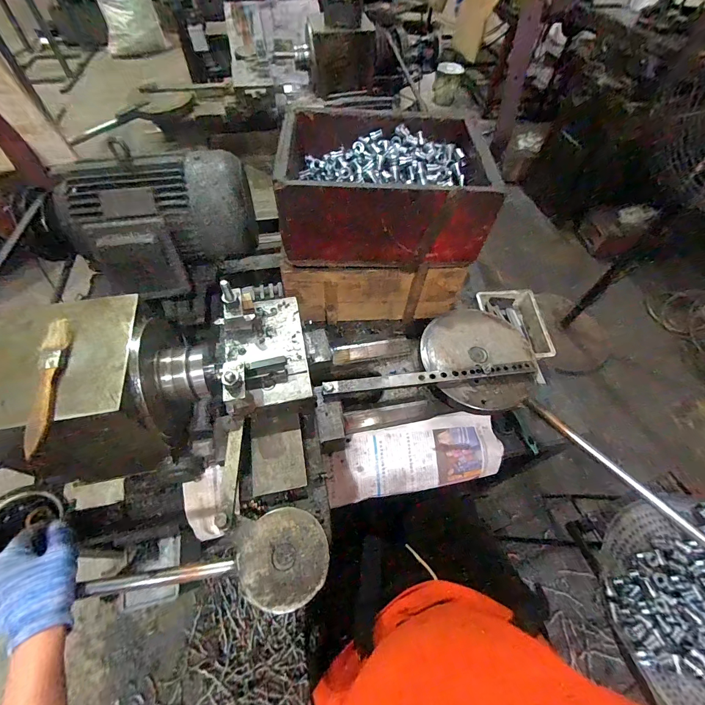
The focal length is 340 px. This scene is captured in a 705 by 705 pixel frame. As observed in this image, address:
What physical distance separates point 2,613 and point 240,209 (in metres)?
0.60

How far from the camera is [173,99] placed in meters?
1.04

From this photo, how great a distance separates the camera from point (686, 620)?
53.5 cm

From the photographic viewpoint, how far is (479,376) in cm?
52.5

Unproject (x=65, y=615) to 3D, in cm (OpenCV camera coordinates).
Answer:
(-29.5, 27.0, 35.0)

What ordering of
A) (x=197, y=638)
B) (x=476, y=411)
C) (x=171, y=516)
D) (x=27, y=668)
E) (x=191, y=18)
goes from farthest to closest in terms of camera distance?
(x=191, y=18)
(x=197, y=638)
(x=171, y=516)
(x=476, y=411)
(x=27, y=668)

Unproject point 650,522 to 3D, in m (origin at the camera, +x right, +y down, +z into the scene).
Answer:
(0.537, 0.306, 0.615)

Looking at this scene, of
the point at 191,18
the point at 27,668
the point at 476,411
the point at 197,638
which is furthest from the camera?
the point at 191,18

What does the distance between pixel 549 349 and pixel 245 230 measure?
25.26 inches

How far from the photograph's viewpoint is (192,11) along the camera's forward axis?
200.7 cm

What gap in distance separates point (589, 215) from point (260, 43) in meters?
2.27

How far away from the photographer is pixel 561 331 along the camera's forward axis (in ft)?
5.50

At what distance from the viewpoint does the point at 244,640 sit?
3.221 ft

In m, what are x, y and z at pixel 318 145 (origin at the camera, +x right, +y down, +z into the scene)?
(-0.066, -0.403, 0.665)

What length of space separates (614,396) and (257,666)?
172.2 cm

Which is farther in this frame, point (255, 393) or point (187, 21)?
point (187, 21)

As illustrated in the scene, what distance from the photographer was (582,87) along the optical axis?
1694mm

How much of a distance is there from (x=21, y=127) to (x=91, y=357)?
62.3 cm

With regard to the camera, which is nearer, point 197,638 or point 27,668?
point 27,668

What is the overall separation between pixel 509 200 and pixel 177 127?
2.00 meters

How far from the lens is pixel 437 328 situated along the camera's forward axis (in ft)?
1.92

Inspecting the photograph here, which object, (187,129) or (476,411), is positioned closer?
(476,411)

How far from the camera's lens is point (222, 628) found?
1010 mm
